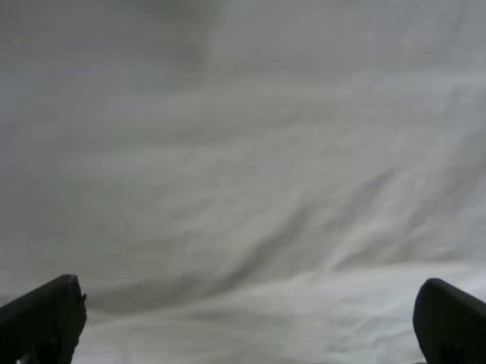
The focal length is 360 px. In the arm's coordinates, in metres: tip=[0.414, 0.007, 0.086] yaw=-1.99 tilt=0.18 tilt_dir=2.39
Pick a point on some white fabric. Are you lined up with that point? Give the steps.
White fabric: pixel (258, 142)
Going straight down, the gripper lands at: (262, 123)
Error right in the image ≈ -0.001 m
Error up in the image ≈ -0.010 m
Image right, in the arm's axes = (cos(yaw), sin(yaw)) = (cos(-1.99), sin(-1.99)) = (-0.407, -0.913)
Image up, in the arm's axes = (-sin(yaw), cos(yaw)) = (0.913, -0.407)
Move = error right × image right + error up × image up = -0.001 × (-0.407, -0.913) + (-0.010) × (0.913, -0.407) = (-0.009, 0.005) m
New position = tip + move = (0.414, 0.007) + (-0.009, 0.005) = (0.405, 0.012) m
Length of the move = √((-0.009)² + 0.005²) = 0.010 m
Lined up (within 0.02 m)? 0.010 < 0.02, so yes
